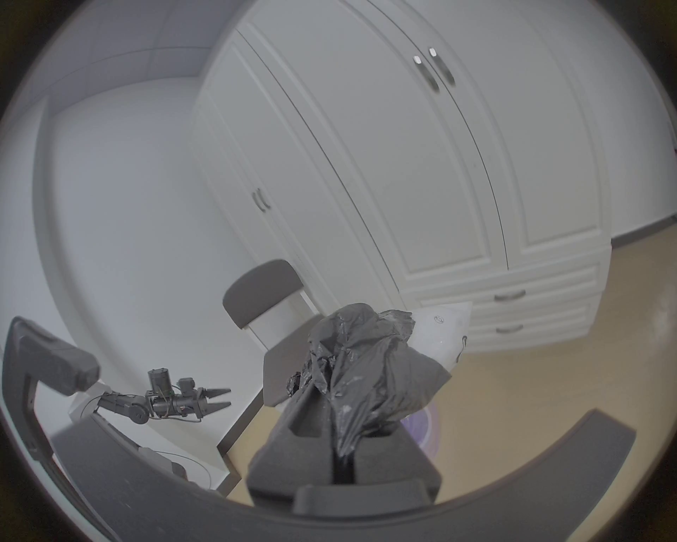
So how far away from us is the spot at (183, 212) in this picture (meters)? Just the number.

0.969

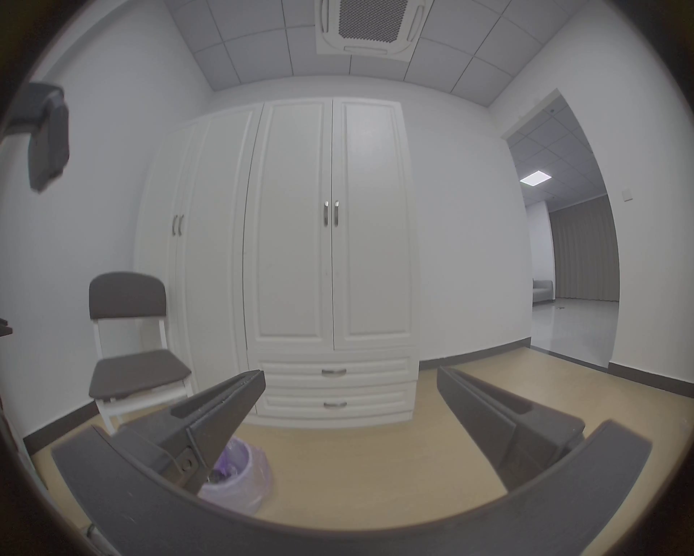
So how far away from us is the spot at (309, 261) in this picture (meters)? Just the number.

0.793

